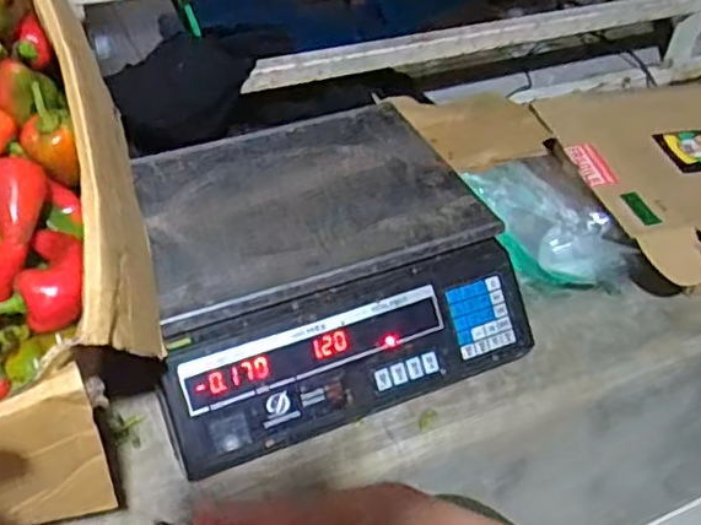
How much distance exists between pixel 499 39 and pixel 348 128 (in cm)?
29.4

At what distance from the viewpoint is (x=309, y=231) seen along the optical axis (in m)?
0.681

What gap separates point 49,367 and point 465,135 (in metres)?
0.642

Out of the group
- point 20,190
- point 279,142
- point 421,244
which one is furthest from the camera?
point 279,142

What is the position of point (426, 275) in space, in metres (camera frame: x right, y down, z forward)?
(0.068, 0.012, 0.675)

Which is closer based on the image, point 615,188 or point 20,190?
point 20,190

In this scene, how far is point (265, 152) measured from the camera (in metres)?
0.752

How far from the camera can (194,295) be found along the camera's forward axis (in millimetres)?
615

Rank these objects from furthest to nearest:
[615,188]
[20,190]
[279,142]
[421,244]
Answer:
[615,188] > [279,142] > [421,244] > [20,190]

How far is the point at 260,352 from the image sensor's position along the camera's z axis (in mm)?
620

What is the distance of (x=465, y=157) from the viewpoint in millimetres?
886

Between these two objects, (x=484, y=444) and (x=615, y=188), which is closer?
(x=484, y=444)

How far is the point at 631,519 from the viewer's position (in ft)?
3.245

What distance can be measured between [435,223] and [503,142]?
26.3 cm

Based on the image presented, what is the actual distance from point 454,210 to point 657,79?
0.600 meters

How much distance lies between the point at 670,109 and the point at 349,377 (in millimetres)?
719

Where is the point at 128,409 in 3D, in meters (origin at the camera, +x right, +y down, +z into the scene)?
(-0.196, 0.129, 0.656)

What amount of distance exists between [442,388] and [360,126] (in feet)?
0.948

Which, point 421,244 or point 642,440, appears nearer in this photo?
point 421,244

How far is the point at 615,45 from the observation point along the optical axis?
1.217 meters

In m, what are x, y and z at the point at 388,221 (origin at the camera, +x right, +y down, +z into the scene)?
(0.035, -0.038, 0.685)

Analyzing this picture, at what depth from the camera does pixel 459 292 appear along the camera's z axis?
0.693 metres

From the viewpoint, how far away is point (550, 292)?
2.645 ft
